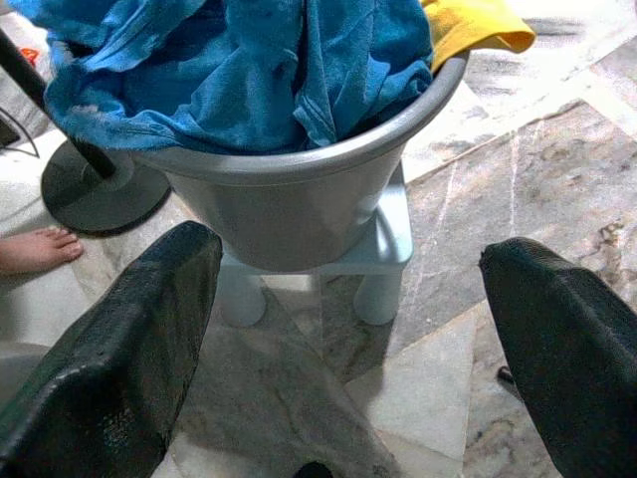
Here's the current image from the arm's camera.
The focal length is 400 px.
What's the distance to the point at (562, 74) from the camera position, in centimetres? Roughly 107.4cm.
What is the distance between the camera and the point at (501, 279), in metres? The camera is 0.094m from the point at (501, 279).
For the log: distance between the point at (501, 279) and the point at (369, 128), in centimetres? It's about 21.0cm.
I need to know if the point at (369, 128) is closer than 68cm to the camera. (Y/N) Y
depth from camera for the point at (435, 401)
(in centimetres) Around 75.0cm.
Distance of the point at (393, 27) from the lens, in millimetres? The camera is 271mm from the point at (393, 27).
